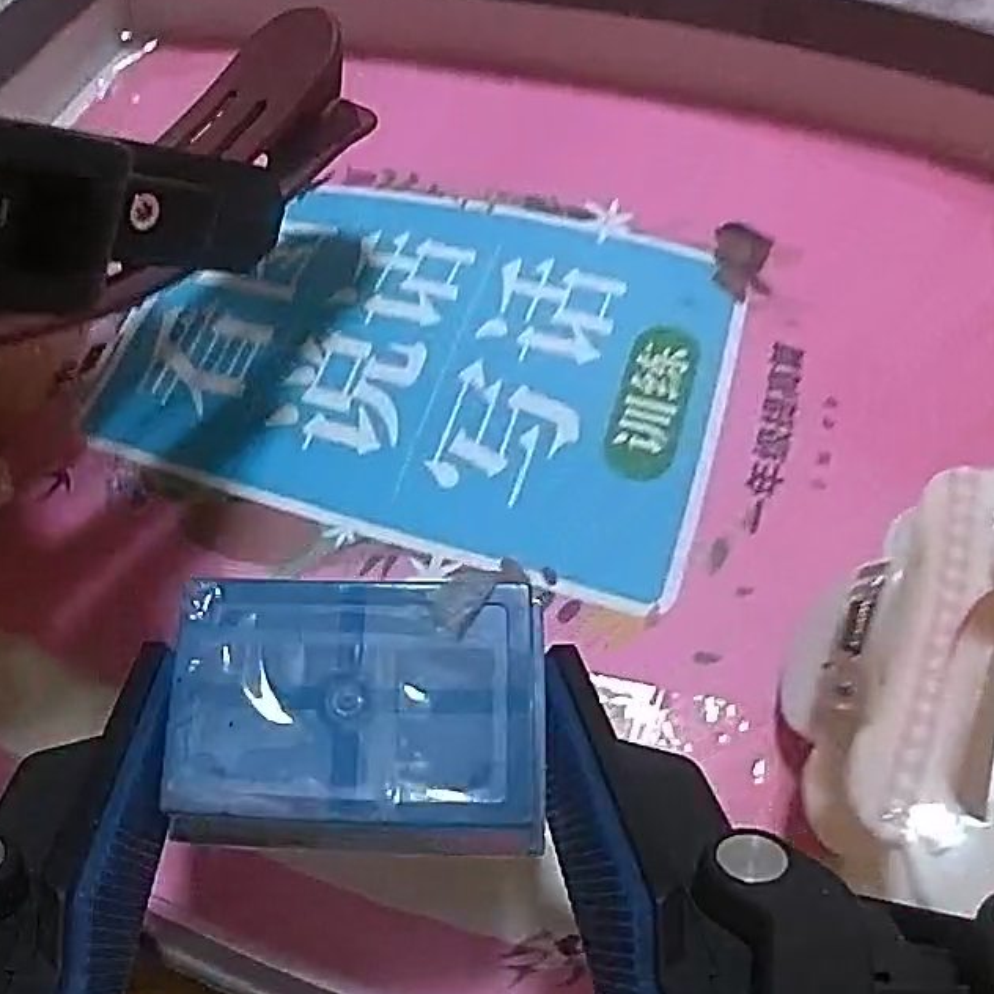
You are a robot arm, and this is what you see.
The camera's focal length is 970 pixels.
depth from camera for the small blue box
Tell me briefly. Somewhere near 4.0 inches.
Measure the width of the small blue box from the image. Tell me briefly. The small blue box: about 1.6 inches.
